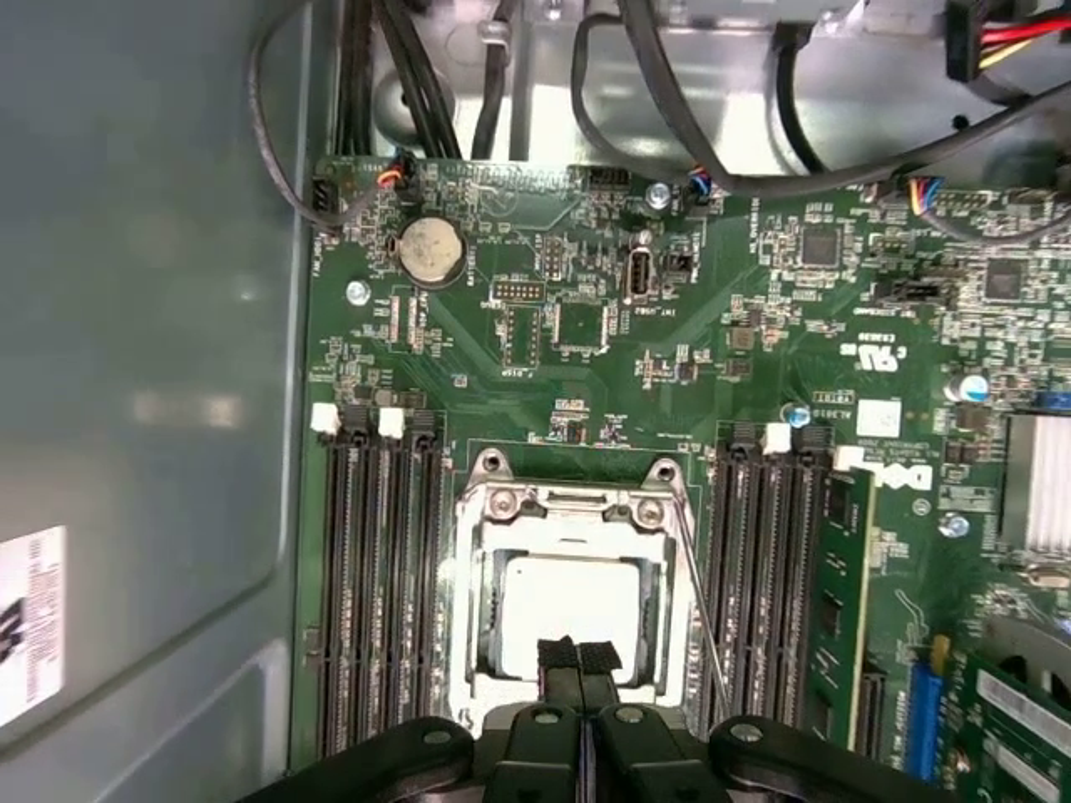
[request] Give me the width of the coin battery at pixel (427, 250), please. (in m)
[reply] 0.020
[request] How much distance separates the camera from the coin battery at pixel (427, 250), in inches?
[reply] 8.1
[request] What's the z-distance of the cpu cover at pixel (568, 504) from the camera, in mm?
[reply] 208
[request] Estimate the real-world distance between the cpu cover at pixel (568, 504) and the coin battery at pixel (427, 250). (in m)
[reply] 0.091
